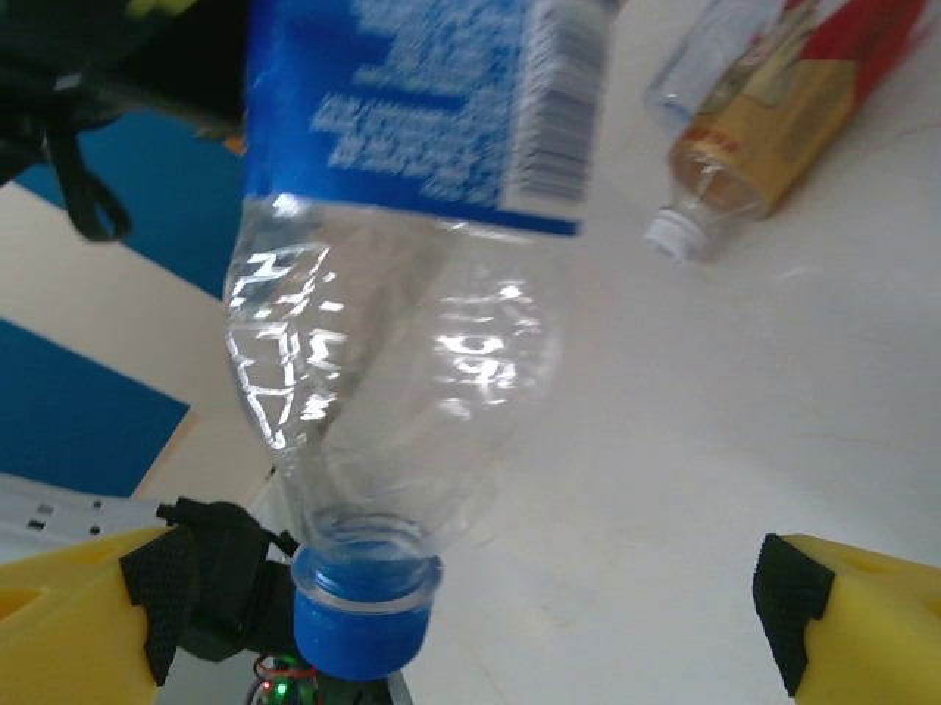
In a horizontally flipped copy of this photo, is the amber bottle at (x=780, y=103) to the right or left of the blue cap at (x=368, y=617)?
left
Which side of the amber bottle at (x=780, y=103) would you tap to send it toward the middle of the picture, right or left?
right
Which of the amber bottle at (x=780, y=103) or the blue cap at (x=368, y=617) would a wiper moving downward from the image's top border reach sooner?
the amber bottle
